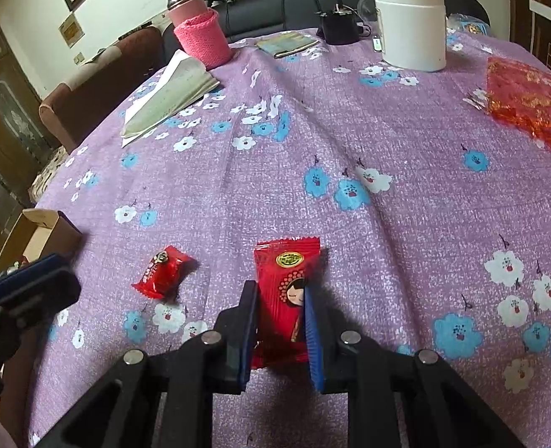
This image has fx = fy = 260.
I'm checking: pixel x=178, y=30 further than 20cm from the camera?
Answer:
yep
How far is pixel x=185, y=170 from where the picture was taken in cm? Number only.
Answer:
21.7
I need to know: is pixel x=255, y=372 nearer the camera than pixel x=392, y=228 is?
Answer:
yep
What's the camera depth reading for pixel x=248, y=417 in cm? Number only.
Answer:
9.8
